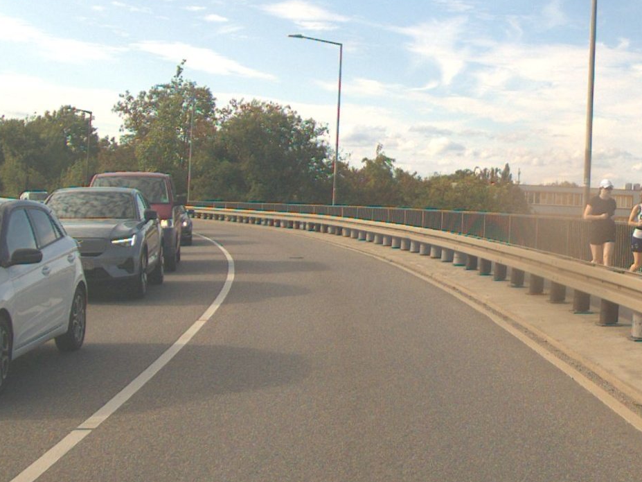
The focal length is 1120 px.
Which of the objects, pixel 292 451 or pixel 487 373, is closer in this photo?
pixel 292 451

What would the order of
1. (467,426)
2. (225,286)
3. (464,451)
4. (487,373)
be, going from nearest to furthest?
(464,451) → (467,426) → (487,373) → (225,286)

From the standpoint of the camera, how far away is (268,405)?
8.45 metres

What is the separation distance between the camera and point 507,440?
710 centimetres

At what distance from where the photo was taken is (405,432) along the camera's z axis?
7384 mm

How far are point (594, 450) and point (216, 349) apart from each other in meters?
5.53

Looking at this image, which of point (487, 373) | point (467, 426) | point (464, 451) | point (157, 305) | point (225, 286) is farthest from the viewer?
point (225, 286)

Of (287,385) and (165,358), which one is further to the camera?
(165,358)

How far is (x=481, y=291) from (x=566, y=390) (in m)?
8.48

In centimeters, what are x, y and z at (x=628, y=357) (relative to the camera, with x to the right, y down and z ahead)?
(284, 103, 1018)

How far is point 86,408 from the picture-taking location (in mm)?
8354

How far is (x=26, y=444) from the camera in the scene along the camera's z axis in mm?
7281

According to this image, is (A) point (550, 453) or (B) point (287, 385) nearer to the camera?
(A) point (550, 453)

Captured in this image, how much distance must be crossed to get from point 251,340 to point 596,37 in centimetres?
1472

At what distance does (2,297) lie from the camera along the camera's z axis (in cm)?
894

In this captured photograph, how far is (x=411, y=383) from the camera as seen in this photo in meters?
9.28

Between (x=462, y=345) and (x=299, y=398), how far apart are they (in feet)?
10.7

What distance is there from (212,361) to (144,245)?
632 centimetres

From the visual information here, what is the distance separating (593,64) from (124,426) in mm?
18476

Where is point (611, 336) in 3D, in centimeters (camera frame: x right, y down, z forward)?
(304, 96, 1156)

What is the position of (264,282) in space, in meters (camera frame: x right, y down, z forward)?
(-0.99, 0.70, 20.16)

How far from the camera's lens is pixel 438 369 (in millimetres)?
9937

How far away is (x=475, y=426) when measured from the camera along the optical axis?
7.58 meters
